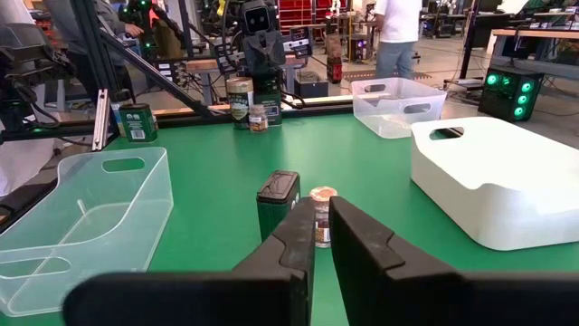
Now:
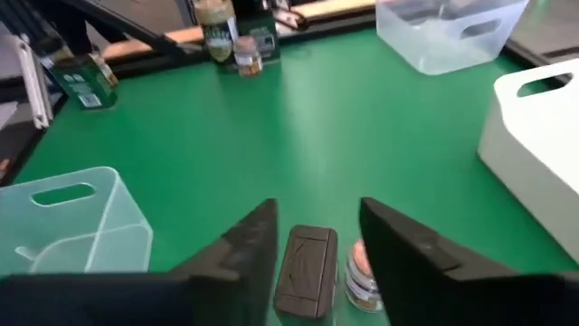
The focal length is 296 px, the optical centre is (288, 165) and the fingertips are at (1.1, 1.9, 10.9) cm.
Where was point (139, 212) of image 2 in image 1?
[169, 187]
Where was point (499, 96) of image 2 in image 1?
[414, 133]
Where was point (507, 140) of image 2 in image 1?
[421, 159]
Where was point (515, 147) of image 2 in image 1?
[424, 162]
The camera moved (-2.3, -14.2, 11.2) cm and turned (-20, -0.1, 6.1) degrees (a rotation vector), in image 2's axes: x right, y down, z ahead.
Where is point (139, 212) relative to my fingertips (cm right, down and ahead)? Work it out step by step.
Same point in image 1: (169, 187)
Lens distortion: small
Without the rotation = (169, 187) rotated by (20, 0.1, -6.1) degrees = (164, 95)
Shift in y = 95 - 212 = -117 px
Pixels from centre = 95 - 165 = -70 px
Depth = (focal length * move down - pixels from centre * move ahead) / shift = (296 * (-14.2) - (-70) * 11.2) / (-117) = (-4203.2 - (-784)) / (-117) = -3419.2 / (-117) = 29.2 cm
Right of the camera = (x - centre x) * depth / focal length = (139 - 288) * 29.2 / 296 = -14.7 cm
Down from the camera = (y - centre y) * depth / focal length = (212 - 165) * 29.2 / 296 = 4.6 cm
From the fingertips = (right, down, depth) - fingertips = (-14.7, 4.6, 29.2) - (1.1, 1.9, 10.9) = (-15.8, 2.7, 18.3) cm
Between the fingers? no
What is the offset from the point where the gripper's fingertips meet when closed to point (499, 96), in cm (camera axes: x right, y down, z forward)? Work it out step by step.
Same point in image 1: (414, 133)
Lens distortion: small
Without the rotation = (414, 133) rotated by (20, 0.1, -6.1) degrees = (419, 4)
Shift in y = 4 - 96 = -92 px
Pixels from centre = 4 - 165 = -161 px
Depth = (focal length * move down - pixels from centre * move ahead) / shift = (296 * (-14.2) - (-161) * 11.2) / (-92) = (-4203.2 - (-1803.2)) / (-92) = -2400 / (-92) = 26.1 cm
Right of the camera: about 18.9 cm
Down from the camera: about -6.1 cm
From the fingertips = (right, down, depth) - fingertips = (18.9, -6.1, 26.1) - (1.1, 1.9, 10.9) = (17.8, -8.0, 15.2) cm
Between the fingers? no
